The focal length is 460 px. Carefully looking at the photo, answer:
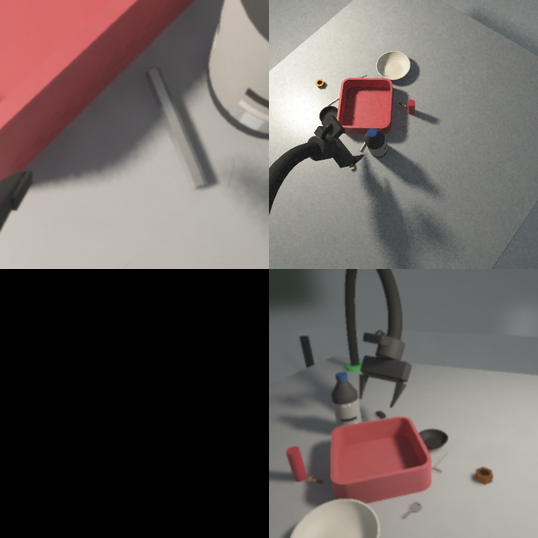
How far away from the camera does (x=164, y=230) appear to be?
0.752 feet

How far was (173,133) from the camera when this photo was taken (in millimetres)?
231

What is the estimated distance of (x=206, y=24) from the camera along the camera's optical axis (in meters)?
0.250

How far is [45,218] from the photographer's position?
0.234 metres

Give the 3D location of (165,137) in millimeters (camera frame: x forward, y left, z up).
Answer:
(238, -16, -1)

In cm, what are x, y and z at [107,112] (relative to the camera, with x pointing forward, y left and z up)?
(24.3, 1.4, 1.2)

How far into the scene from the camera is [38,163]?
0.785 feet

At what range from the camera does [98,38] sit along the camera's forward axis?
190mm

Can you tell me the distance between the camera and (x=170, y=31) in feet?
0.820

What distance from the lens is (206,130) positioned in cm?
23.8

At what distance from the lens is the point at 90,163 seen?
238 mm

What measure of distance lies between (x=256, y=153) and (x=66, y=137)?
97 mm

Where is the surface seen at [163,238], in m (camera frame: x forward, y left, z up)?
(0.228, -0.014, -0.049)
